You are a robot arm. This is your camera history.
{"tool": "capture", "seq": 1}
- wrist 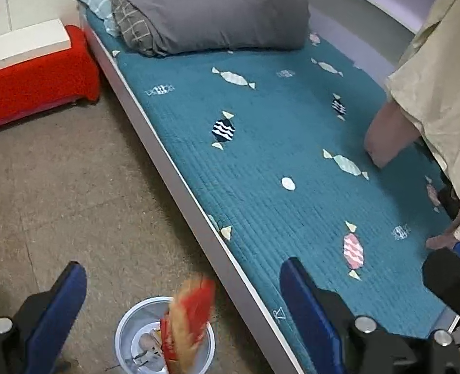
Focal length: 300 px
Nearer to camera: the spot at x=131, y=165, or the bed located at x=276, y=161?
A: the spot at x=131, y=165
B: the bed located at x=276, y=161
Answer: B
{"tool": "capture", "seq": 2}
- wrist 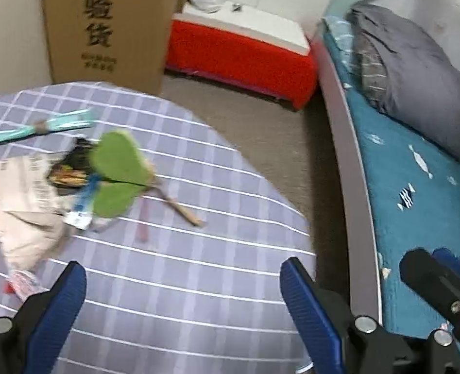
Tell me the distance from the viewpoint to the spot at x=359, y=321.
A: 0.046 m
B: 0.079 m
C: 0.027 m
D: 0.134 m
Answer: B
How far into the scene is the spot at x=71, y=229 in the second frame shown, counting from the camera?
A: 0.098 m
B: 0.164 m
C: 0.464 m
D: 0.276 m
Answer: D
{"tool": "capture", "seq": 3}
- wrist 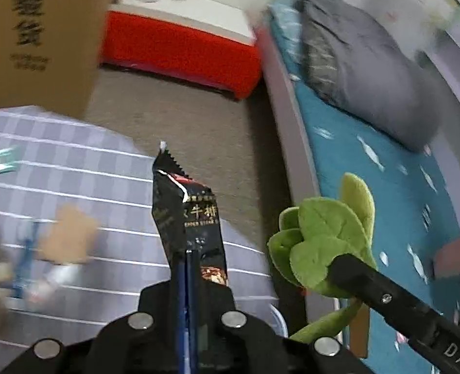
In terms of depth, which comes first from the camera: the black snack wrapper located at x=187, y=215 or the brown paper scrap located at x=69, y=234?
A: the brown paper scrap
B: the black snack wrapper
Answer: B
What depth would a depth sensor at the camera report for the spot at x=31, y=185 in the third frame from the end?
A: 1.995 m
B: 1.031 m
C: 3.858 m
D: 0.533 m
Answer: B
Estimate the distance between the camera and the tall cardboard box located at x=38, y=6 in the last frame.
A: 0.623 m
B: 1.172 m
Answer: A
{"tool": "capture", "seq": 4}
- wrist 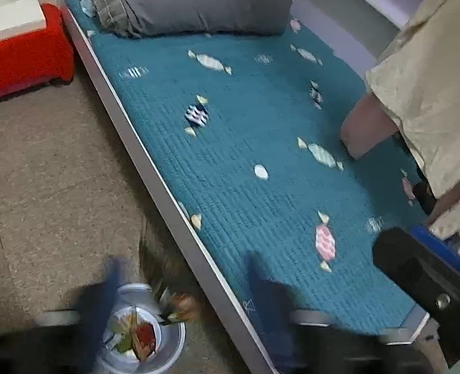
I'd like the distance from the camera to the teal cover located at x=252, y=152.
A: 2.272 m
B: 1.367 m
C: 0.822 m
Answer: C
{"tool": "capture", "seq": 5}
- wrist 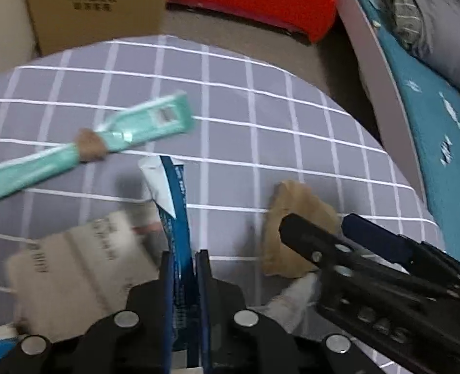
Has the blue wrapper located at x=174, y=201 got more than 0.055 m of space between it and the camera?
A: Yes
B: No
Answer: A
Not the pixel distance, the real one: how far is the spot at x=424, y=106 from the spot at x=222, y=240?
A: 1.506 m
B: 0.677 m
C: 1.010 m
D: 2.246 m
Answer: C
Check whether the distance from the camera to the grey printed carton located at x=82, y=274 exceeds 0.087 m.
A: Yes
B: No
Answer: A
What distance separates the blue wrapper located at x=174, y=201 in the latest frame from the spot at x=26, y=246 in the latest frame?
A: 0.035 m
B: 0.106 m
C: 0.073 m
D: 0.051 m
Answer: B
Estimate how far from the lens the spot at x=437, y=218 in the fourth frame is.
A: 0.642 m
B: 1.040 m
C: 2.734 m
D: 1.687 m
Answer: A
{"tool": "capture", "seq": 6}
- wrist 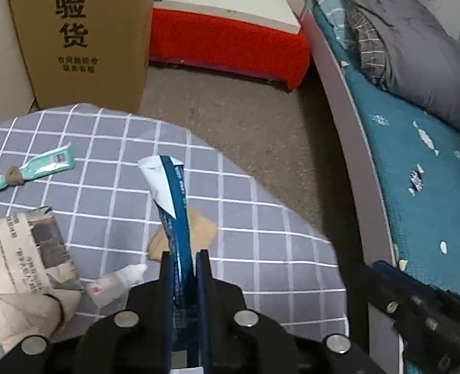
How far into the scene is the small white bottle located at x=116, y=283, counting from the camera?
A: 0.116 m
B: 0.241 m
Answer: B
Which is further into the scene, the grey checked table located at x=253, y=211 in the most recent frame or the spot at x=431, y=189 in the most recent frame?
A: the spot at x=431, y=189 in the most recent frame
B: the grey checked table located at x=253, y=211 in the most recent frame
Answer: A
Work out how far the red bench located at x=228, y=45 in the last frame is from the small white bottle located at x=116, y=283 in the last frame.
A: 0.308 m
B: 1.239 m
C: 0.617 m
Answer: B
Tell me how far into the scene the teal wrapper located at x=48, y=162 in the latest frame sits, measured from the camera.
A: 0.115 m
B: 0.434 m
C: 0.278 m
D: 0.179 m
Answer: C
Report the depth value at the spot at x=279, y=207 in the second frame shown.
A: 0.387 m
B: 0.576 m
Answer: A
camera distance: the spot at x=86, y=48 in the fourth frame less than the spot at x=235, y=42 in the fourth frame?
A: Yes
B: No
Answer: A
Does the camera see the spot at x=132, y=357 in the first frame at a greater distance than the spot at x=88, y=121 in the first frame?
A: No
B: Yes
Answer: A
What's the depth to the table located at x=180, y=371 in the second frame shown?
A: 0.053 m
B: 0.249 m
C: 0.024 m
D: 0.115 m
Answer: B
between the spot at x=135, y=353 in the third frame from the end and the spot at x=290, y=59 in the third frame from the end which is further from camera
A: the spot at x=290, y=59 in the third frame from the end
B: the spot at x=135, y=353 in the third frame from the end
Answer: A
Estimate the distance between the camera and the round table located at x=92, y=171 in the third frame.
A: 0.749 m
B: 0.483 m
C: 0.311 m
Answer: C
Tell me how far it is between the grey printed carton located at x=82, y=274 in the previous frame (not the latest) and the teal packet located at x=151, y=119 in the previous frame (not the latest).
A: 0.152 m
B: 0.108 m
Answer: B
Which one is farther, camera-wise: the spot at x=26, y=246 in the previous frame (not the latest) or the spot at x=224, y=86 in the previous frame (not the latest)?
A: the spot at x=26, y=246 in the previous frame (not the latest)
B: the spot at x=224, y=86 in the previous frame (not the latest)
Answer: B
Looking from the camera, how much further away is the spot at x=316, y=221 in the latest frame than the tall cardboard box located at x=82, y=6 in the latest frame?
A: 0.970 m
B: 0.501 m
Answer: B
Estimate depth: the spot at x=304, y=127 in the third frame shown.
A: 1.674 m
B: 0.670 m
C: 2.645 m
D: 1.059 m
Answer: D
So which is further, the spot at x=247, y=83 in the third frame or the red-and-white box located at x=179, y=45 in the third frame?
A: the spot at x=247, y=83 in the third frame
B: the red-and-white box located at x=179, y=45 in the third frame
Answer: A
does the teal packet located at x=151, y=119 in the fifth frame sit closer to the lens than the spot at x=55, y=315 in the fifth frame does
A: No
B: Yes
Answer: A
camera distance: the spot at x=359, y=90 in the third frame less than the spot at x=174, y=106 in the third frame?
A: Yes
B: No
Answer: A
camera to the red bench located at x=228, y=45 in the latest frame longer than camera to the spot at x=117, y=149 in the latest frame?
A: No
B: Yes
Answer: B
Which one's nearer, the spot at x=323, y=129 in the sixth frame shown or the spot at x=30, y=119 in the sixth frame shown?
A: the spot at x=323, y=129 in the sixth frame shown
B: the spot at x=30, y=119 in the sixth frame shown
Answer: B
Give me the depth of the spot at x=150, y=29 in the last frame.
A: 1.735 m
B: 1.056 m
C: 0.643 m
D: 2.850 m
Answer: B
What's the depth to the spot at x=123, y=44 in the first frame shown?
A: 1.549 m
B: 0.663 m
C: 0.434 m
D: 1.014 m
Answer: D
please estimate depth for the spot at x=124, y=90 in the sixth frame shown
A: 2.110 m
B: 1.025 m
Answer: B
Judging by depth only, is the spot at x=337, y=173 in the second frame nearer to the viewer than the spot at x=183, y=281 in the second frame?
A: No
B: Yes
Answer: A
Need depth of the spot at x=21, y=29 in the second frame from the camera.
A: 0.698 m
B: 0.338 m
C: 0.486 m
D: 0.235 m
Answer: A
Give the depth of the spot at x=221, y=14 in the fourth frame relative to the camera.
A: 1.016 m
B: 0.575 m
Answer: A
